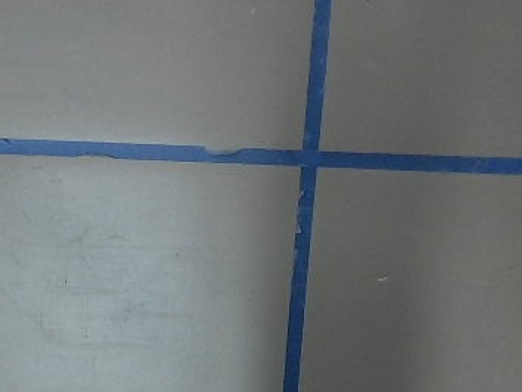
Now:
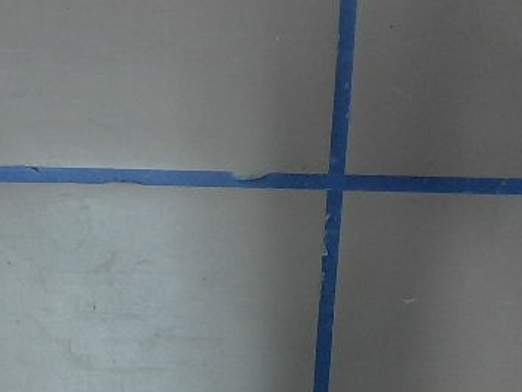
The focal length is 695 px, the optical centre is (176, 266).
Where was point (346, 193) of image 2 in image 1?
[320, 170]
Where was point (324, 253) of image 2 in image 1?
[297, 230]
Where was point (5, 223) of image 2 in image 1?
out of view
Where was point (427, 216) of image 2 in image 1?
[402, 194]
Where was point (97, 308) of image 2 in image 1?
[69, 282]
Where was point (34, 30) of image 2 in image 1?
out of view
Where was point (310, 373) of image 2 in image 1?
[282, 351]
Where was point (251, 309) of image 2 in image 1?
[224, 286]
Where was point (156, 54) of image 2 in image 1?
[130, 24]
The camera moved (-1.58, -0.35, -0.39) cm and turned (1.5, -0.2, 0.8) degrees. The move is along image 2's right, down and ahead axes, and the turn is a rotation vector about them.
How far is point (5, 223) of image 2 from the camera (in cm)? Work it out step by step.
Same point in image 1: out of view, so can't triangulate
Depth by eye ≈ 44.9 cm
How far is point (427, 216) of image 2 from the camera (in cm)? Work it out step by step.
Same point in image 1: (402, 194)
Lens distortion: small
With the camera's turn undone = (402, 194) rotated by (-1.5, 0.2, -0.8) degrees = (403, 209)
Disparity in x = 403 − 427 = -24 px
Pixels from centre = 403 − 176 = 227 px
Depth = (focal length × move right − pixels from centre × move ahead) ÷ disparity = (695 × (-1.58) − 227 × (-0.39)) ÷ (-24) = (-1098.1 − (-88.53)) ÷ (-24) = -1009.57 ÷ (-24) = 42.1 cm
